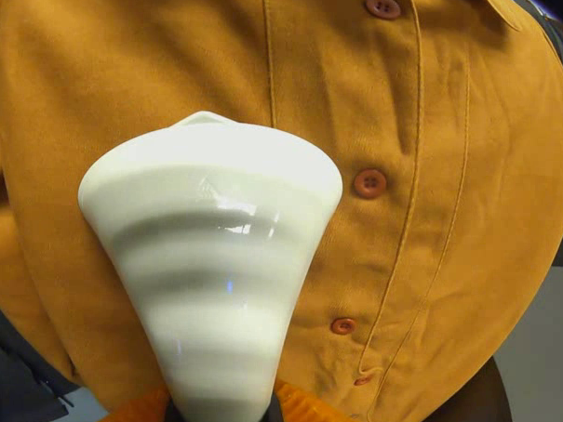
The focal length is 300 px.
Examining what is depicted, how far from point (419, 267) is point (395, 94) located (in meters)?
0.096

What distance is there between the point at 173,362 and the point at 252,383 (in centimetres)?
3.1

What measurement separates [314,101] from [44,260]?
0.141 metres

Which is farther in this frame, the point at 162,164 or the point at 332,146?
the point at 332,146

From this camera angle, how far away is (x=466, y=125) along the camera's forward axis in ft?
0.386

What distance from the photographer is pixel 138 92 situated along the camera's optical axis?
96mm

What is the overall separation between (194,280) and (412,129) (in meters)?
0.108

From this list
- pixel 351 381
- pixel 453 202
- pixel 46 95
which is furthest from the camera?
pixel 351 381

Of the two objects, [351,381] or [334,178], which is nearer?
[334,178]

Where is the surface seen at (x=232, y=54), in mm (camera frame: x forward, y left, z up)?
(98, 15, 67)

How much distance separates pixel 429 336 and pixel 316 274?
4.26 inches

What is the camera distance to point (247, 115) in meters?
0.107

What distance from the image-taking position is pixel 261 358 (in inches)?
3.85

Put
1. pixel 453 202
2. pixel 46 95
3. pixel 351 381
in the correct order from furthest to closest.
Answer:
1. pixel 351 381
2. pixel 453 202
3. pixel 46 95

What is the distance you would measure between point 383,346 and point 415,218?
97mm

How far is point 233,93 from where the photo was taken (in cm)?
10.4

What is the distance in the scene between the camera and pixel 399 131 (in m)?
0.114

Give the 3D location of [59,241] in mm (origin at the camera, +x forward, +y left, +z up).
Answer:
(107, 96, -12)

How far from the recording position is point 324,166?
0.373 ft

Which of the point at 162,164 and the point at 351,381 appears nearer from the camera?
the point at 162,164

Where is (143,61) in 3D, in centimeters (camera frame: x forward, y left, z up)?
(9.3, 4.7, 6.6)

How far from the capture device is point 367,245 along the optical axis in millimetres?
135

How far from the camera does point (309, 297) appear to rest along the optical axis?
144 millimetres
